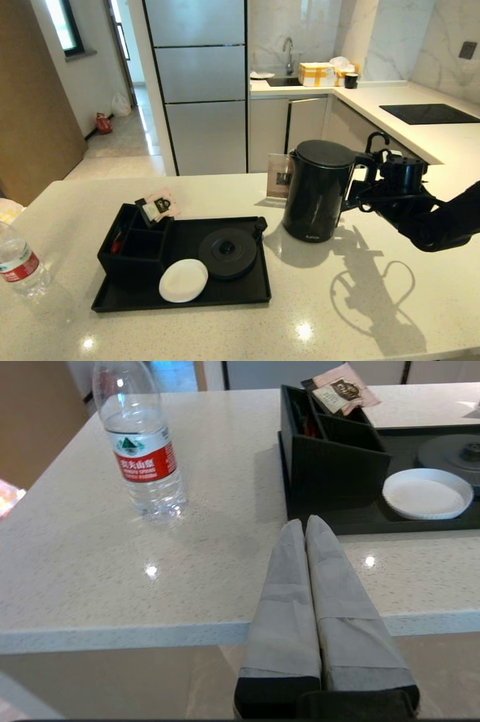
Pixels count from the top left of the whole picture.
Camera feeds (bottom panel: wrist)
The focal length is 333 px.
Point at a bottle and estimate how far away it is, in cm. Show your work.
Pixel: (143, 448)
Endpoints: (111, 446), (168, 430)
Size in pixels = sqrt((168 - 111)^2 + (446 - 430)^2) = 59 px
Physical size: about 5.3 cm
Depth = focal length * physical size / size in pixels = 333 * 5.3 / 59 = 29.9 cm
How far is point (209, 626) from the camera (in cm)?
30.5
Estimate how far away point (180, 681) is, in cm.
100.2
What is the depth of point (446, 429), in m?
0.564
